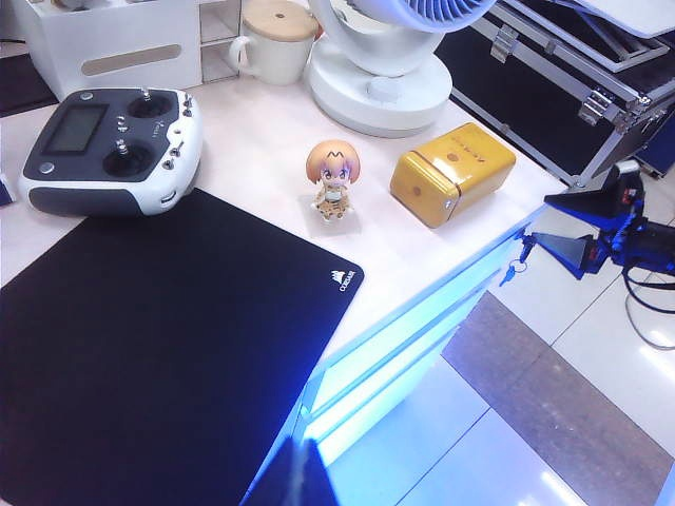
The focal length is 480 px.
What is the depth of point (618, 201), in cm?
54.3
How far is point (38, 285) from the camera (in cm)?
42.3
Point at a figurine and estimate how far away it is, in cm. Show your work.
Position in the image: (333, 163)
Opposite edges: (327, 140), (343, 215)
Size in pixels = sqrt((343 - 327)^2 + (215 - 140)^2) = 77 px
Physical size: about 8.3 cm
Depth = focal length * physical size / size in pixels = 480 * 8.3 / 77 = 51.7 cm
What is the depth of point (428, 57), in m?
0.720
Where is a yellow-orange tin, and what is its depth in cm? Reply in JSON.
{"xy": [439, 178], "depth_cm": 53.4}
